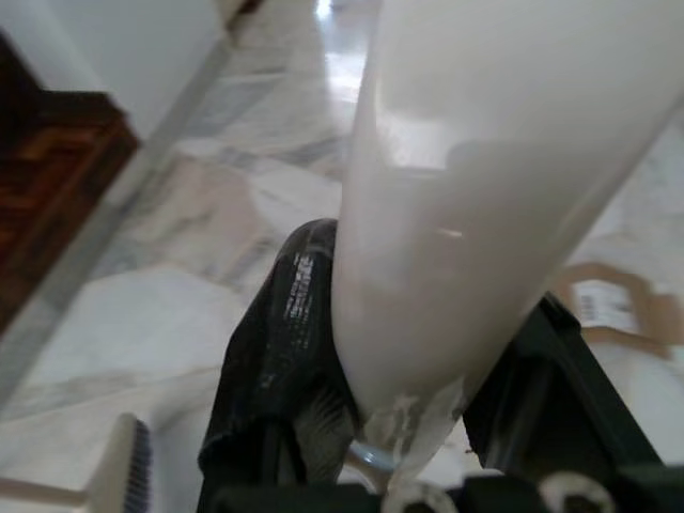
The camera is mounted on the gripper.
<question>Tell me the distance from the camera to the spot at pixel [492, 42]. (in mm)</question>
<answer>Approximately 62 millimeters</answer>
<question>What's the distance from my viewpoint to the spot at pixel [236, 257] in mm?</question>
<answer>Approximately 996 millimeters</answer>
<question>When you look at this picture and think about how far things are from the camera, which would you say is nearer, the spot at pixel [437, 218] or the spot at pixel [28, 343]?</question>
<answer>The spot at pixel [437, 218]</answer>
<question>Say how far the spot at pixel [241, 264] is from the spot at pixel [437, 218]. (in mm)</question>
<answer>Approximately 941 millimeters</answer>
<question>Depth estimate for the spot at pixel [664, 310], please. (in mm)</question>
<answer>Approximately 787 millimeters</answer>
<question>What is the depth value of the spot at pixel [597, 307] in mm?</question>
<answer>Approximately 764 millimeters</answer>
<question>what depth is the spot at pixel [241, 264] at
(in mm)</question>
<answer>Approximately 980 millimeters</answer>
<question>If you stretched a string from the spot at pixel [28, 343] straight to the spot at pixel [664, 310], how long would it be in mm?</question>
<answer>Approximately 1256 millimeters</answer>
